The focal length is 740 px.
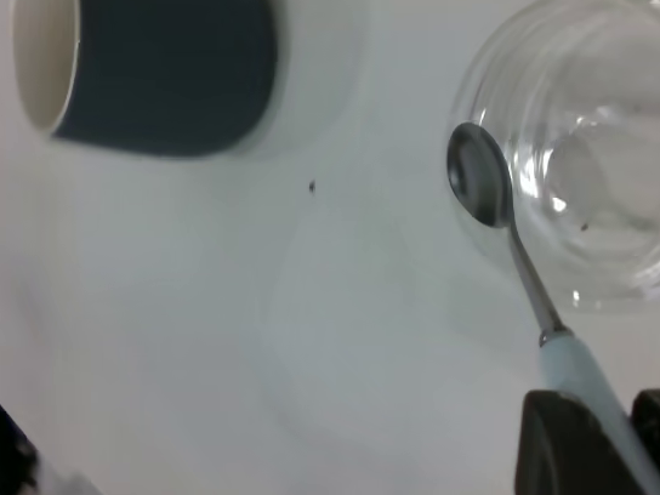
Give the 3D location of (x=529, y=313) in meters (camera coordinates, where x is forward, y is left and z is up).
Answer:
(0.229, -0.061, -0.020)

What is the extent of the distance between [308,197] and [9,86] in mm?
395

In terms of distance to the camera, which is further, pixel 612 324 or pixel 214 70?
pixel 214 70

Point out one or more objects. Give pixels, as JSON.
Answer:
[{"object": "small metal-bowled blue spoon", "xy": [516, 243]}, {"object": "clear round plastic cup lid", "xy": [602, 147]}]

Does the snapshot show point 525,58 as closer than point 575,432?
No

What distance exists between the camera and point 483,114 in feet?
0.778

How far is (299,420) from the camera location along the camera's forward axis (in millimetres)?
325

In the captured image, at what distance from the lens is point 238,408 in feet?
1.193

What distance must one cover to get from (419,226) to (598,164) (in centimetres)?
7.0

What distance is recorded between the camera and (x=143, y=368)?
0.441m

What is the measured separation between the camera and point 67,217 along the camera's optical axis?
520 millimetres

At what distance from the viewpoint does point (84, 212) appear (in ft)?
1.625

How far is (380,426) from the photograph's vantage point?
285 millimetres

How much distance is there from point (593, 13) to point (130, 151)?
0.616ft

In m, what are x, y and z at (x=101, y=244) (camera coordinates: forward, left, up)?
(0.477, 0.149, 0.002)

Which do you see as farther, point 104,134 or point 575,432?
point 104,134

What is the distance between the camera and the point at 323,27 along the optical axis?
29.3 cm

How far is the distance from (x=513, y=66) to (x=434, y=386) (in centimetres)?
11.1
